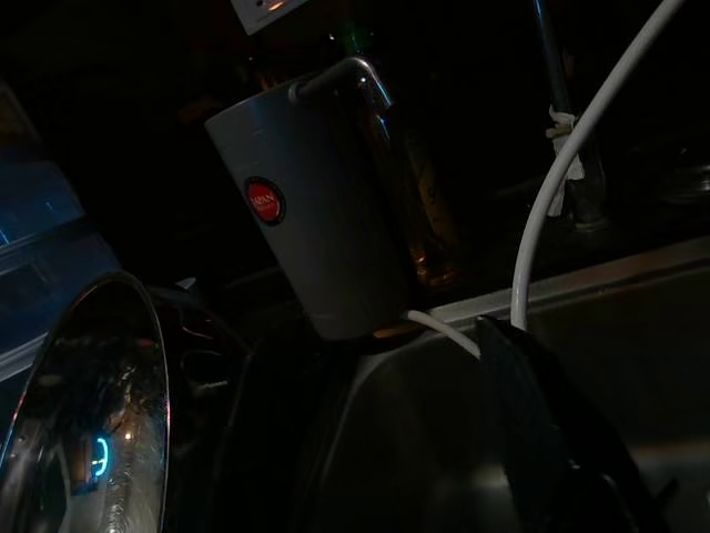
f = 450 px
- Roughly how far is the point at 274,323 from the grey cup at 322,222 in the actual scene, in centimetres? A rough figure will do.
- About 21cm
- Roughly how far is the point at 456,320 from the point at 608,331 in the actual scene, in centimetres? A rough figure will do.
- About 14cm
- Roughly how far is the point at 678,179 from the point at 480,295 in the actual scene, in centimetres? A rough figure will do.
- About 22cm
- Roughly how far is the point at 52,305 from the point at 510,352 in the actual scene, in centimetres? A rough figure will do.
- About 56cm
